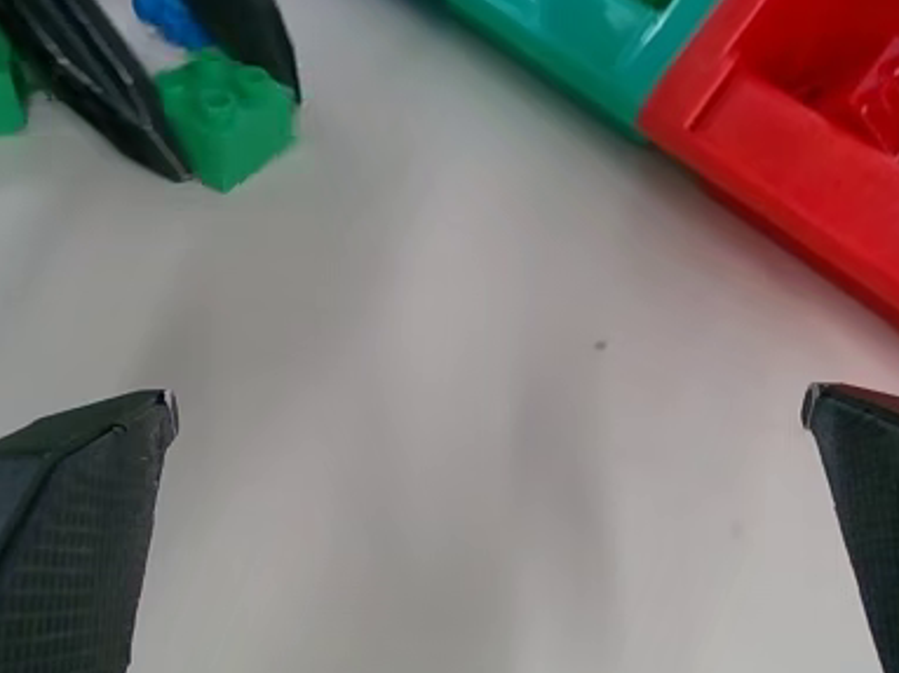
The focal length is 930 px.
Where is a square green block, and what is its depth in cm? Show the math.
Location: (226, 109)
Edges: (200, 55), (262, 166)
Size in the image = √((262 - 200)² + (166 - 55)²) = 127 px
Real size ≈ 3.5 cm
Depth = focal length · real size / size in the image = 930 · 3.5 / 127 = 25.6 cm
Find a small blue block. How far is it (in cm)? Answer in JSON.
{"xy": [160, 8], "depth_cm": 29.0}
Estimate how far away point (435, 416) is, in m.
0.204
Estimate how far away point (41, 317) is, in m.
0.212
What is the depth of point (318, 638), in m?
0.166
